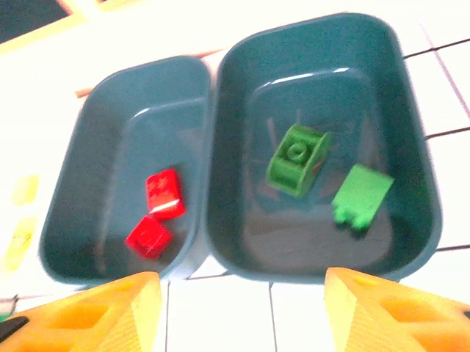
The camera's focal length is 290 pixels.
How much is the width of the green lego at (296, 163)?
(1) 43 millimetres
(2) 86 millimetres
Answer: (1)
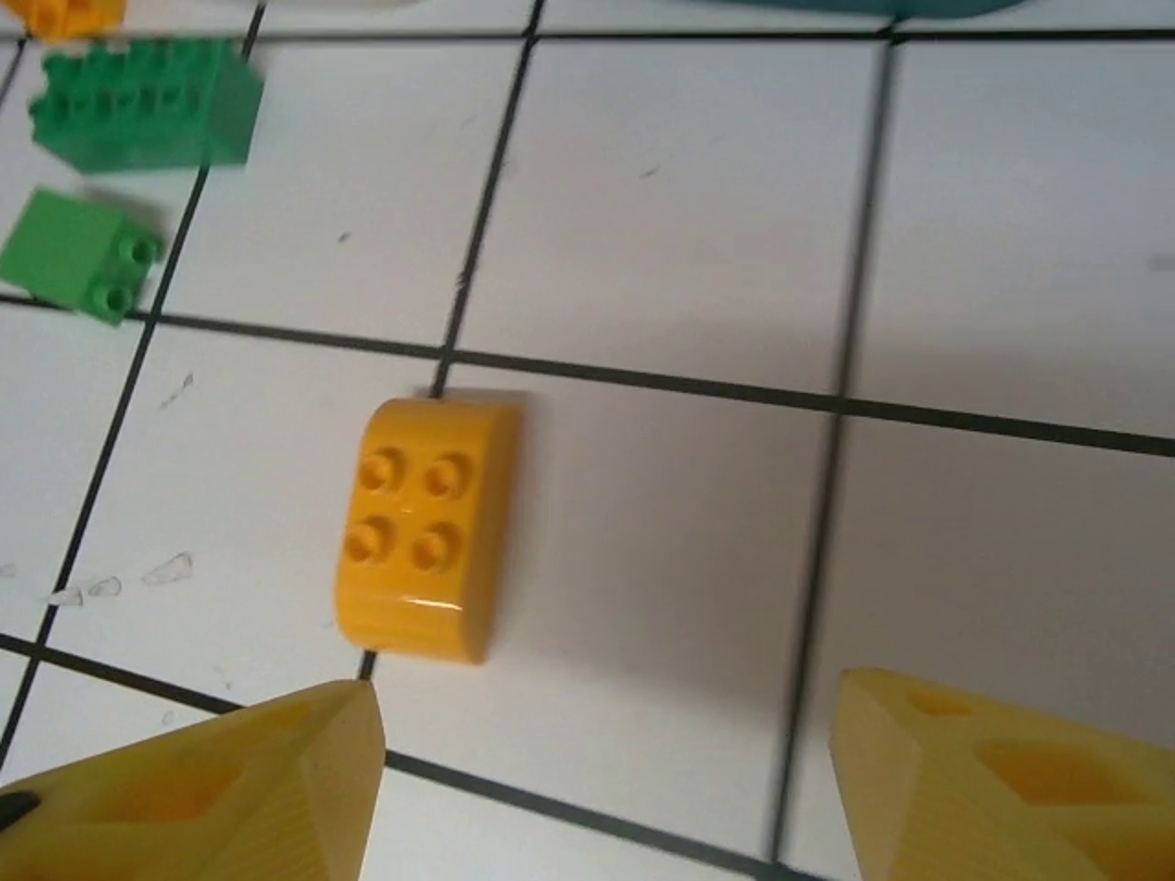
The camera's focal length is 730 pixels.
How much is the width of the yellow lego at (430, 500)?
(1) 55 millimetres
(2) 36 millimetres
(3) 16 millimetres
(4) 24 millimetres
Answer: (2)
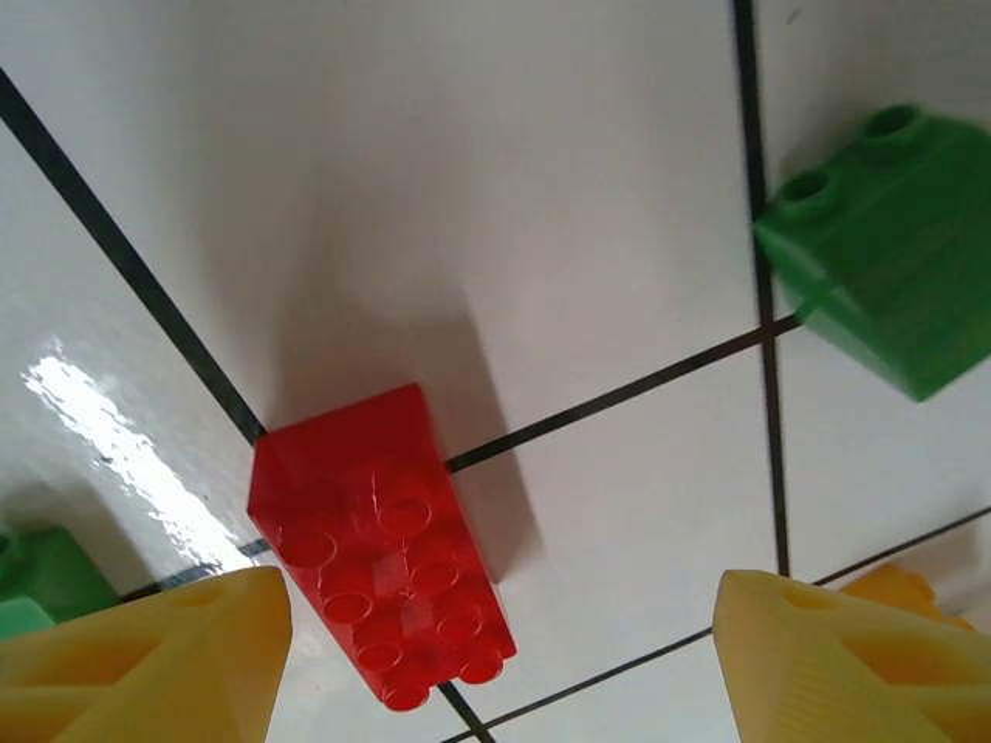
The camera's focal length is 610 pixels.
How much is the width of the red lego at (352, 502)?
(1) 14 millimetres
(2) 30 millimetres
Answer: (2)
